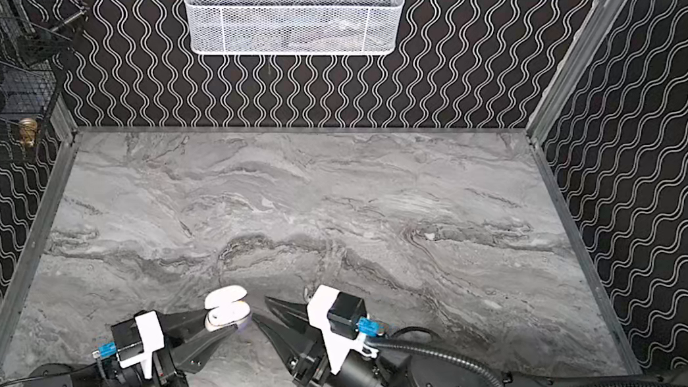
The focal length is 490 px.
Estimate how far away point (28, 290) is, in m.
0.971
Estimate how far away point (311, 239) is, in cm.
103.2
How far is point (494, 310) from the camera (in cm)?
93.5
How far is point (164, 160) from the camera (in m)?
1.171
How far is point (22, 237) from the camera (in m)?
1.091
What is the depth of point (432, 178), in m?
1.140
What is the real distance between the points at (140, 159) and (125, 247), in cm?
24.4
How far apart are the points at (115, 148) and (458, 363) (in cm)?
101.3
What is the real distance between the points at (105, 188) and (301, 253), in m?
0.473
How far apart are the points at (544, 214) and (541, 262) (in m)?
0.129
